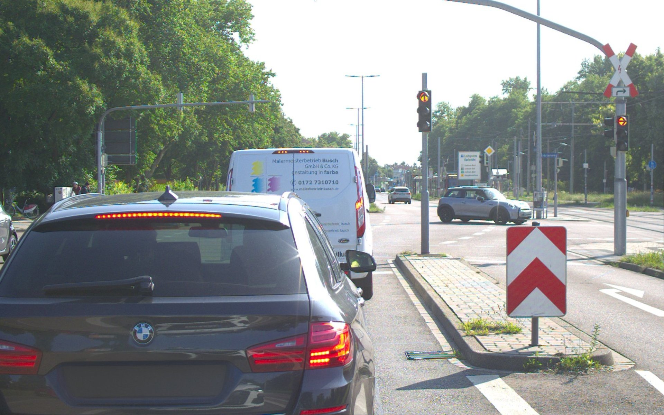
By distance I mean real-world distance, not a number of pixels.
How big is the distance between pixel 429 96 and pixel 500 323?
11.8 meters

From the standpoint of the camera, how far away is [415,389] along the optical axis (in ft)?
29.0

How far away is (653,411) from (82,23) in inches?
2078

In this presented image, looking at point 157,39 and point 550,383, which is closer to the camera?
point 550,383

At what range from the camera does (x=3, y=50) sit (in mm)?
55614

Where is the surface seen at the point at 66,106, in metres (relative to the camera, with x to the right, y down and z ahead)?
(-12.19, -4.47, 54.94)

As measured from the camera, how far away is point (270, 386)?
15.1ft

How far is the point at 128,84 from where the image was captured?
59.0 meters

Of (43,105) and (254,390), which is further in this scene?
(43,105)

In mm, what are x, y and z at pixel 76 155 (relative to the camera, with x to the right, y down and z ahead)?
(-13042, -2438, 61050)

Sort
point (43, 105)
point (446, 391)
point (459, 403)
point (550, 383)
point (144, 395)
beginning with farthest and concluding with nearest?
point (43, 105), point (550, 383), point (446, 391), point (459, 403), point (144, 395)

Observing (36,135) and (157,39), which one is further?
(157,39)

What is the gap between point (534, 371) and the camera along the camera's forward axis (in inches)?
375

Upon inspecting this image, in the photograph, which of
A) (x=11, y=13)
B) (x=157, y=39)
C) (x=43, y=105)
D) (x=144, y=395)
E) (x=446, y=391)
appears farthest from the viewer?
(x=157, y=39)

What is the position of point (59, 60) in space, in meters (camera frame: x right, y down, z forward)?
(-12.71, -6.67, 55.70)

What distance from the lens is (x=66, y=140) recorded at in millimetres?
59035

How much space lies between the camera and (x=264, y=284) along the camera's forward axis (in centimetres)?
463

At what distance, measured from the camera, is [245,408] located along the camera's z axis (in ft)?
15.0

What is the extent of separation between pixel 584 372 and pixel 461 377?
0.98 meters

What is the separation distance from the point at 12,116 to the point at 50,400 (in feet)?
180

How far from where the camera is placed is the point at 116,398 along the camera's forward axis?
4593mm

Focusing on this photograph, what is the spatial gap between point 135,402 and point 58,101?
51969 mm

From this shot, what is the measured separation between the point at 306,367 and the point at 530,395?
4.33m
